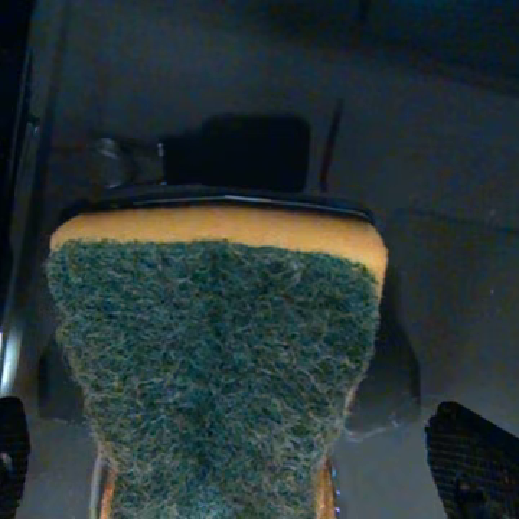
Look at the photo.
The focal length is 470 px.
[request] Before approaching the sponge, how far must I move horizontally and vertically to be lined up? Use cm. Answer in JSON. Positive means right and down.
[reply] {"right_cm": -0.1, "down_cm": -3.4}
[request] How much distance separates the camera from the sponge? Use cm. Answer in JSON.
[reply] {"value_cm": 7.5}
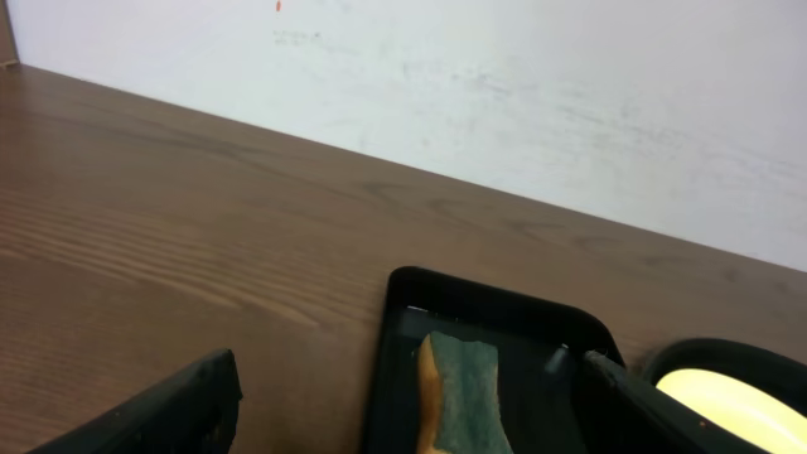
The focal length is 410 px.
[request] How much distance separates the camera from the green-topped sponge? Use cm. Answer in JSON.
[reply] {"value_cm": 27.6}
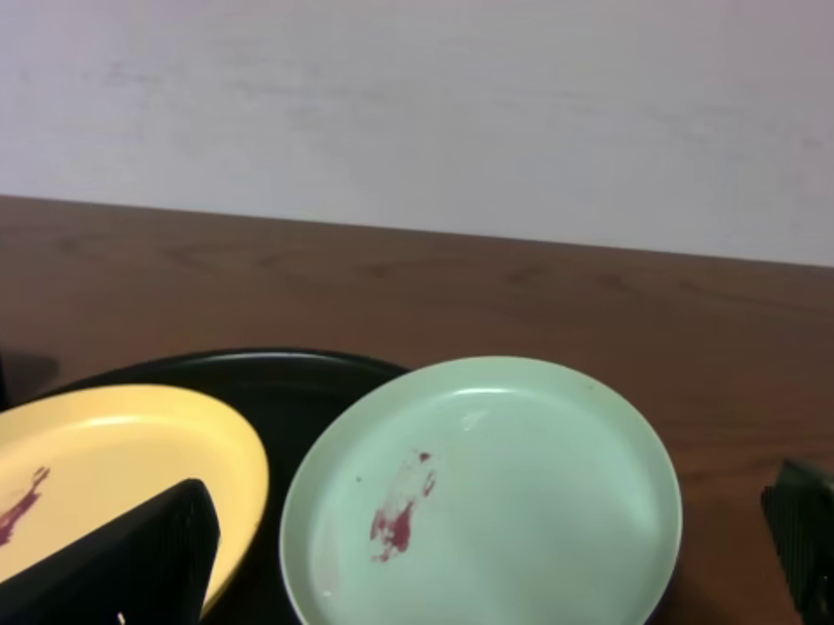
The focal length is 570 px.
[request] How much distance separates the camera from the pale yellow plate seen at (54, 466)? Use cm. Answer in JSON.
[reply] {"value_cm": 29.3}
